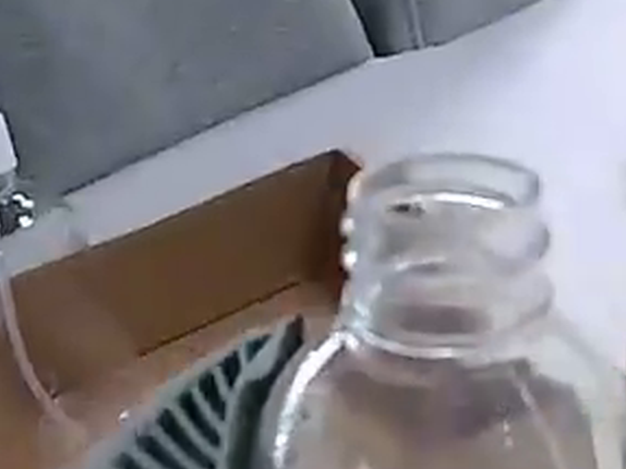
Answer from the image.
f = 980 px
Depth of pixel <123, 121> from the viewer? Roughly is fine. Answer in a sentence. The depth of pixel <123, 121> is 51 centimetres.
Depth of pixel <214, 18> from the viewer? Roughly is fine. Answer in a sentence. The depth of pixel <214, 18> is 51 centimetres.
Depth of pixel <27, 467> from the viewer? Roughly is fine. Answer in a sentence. The depth of pixel <27, 467> is 31 centimetres.
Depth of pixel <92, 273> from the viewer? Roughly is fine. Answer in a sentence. The depth of pixel <92, 273> is 35 centimetres.
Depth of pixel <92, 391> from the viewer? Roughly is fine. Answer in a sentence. The depth of pixel <92, 391> is 35 centimetres.
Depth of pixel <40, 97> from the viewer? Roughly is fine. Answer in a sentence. The depth of pixel <40, 97> is 49 centimetres.
